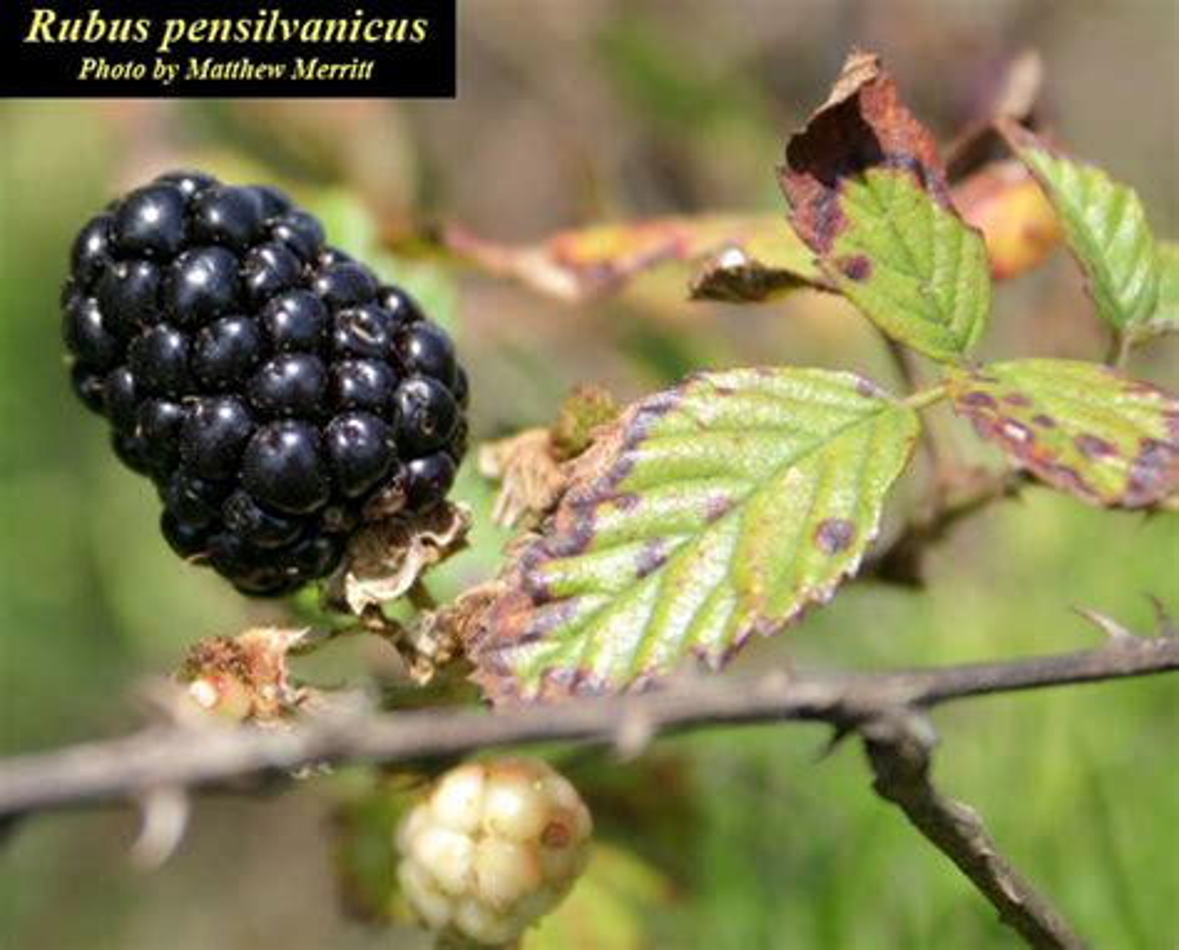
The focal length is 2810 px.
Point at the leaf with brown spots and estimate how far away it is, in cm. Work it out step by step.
Location: (692, 528)
Edges: (478, 677), (891, 399)
Size in pixels = sqrt((891 - 478)^2 + (677 - 399)^2) = 498 px
Actual size: about 2.0 cm
Depth = focal length * actual size / size in pixels = 2810 * 2.0 / 498 = 11.3 cm
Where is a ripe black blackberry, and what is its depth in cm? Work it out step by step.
Location: (257, 376)
Edges: (103, 212), (386, 516)
Size in pixels = sqrt((386 - 103)^2 + (516 - 212)^2) = 415 px
Actual size: about 1.8 cm
Depth = focal length * actual size / size in pixels = 2810 * 1.8 / 415 = 12.2 cm
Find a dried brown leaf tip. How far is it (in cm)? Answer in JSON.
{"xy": [854, 150], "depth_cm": 12.5}
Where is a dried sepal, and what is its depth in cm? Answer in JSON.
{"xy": [396, 555], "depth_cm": 12.7}
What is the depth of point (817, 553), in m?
0.11
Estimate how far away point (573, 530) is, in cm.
11.6
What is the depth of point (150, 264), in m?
0.12
